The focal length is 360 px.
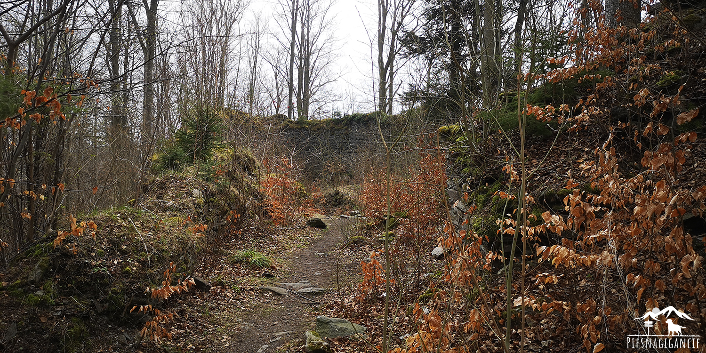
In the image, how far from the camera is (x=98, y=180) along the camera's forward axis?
24.2 ft

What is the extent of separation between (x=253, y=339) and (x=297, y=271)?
2478 mm

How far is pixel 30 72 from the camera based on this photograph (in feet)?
12.8

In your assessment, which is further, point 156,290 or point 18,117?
point 156,290

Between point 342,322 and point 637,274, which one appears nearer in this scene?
point 637,274

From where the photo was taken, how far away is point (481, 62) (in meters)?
5.18

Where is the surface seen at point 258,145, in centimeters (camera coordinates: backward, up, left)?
(-970, 84, 259)

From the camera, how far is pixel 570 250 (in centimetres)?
228

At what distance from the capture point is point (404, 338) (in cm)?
372

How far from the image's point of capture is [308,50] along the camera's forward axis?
72.8ft

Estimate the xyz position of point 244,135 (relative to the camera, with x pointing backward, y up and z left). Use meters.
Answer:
(-8.63, 1.00, 2.65)

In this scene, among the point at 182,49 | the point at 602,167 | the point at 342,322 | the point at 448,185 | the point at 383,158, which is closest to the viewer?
the point at 602,167

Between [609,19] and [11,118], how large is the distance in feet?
24.5

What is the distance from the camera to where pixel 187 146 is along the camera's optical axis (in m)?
7.88

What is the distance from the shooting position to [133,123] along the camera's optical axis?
8.19 m

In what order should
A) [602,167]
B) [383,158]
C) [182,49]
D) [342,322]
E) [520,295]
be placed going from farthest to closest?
[383,158] → [182,49] → [342,322] → [520,295] → [602,167]

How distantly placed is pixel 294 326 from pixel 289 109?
15.8 m

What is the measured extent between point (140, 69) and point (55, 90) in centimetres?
775

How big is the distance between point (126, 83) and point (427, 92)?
131 inches

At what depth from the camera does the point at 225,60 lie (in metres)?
8.16

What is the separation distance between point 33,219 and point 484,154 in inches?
225

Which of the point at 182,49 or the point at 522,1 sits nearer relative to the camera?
the point at 522,1

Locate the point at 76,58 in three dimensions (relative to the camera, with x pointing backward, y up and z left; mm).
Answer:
(-4836, 1612, 3760)
